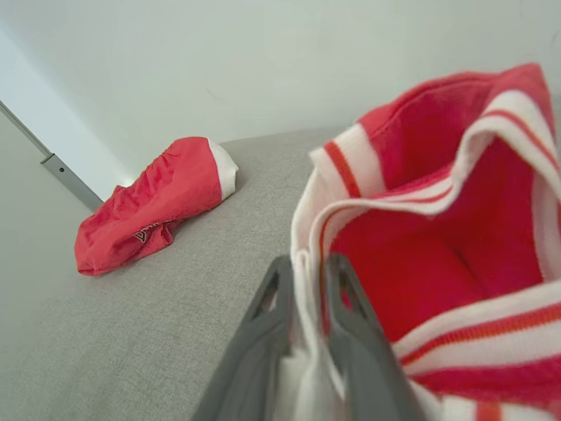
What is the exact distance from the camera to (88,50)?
90.0cm

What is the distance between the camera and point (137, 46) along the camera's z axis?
0.81 metres

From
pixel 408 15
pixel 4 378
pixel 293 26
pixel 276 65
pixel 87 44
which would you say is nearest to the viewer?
pixel 4 378

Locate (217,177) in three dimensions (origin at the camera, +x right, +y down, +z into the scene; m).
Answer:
(-0.067, -0.035, 0.415)

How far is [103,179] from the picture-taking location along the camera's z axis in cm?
125.3

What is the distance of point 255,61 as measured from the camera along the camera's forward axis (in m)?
0.67

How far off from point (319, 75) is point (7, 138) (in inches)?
34.00

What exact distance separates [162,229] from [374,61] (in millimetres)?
385

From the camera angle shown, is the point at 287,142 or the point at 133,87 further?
the point at 133,87

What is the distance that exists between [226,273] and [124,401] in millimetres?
122

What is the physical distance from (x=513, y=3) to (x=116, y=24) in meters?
0.71

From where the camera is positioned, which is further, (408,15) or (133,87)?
(133,87)

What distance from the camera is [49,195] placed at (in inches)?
42.84

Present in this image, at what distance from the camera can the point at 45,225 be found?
107.3 cm

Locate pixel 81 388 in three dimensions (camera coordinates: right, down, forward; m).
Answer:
(-0.171, 0.153, 0.314)

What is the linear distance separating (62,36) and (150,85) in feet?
0.80

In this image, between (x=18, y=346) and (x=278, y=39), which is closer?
(x=18, y=346)

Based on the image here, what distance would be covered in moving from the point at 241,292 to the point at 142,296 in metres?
0.12

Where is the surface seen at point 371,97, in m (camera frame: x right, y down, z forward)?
(0.145, -0.178, 0.590)

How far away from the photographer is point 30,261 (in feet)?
3.41

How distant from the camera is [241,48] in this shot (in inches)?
26.33

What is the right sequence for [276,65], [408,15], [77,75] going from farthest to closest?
[77,75]
[276,65]
[408,15]

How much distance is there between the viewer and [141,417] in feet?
0.83
